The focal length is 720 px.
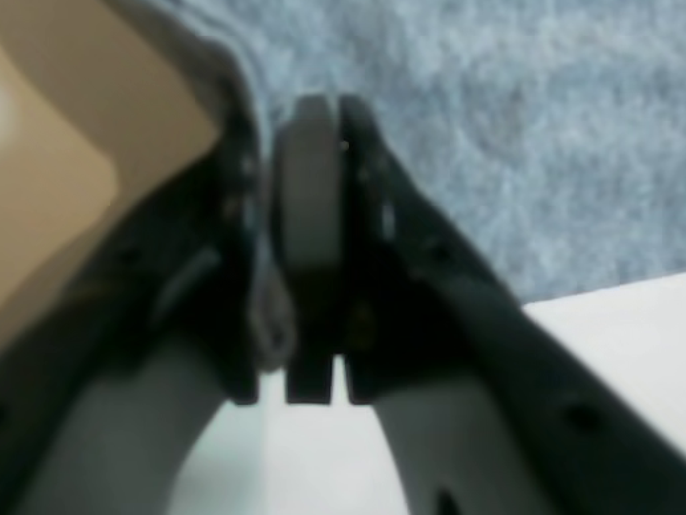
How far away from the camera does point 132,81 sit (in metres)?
0.124

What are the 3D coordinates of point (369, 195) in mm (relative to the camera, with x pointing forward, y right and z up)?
(96, 3, 8)

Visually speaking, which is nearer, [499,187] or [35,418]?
[35,418]

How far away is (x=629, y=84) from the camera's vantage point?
5.55 inches

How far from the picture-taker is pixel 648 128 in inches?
5.67

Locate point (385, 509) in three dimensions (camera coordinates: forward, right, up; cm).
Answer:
(15.6, 0.8, -5.1)

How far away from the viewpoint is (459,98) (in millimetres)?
131

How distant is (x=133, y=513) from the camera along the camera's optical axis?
0.084m

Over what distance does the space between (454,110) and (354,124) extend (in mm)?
32

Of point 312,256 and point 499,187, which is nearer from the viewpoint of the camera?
point 312,256

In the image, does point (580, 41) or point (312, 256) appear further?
point (580, 41)

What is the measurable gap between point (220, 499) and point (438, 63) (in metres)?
0.094

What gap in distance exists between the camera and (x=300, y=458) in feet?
0.487

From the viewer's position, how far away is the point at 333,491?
0.499 feet

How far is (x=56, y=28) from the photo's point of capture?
4.69 inches

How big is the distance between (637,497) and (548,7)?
0.101 m

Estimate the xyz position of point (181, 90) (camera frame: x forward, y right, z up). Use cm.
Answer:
(12.5, -2.9, 3.0)

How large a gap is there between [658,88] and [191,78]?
0.091 m

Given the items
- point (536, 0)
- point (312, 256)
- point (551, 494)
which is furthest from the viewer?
point (536, 0)

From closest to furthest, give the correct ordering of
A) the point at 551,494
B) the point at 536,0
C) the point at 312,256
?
the point at 551,494 < the point at 312,256 < the point at 536,0

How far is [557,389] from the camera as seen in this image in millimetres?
69
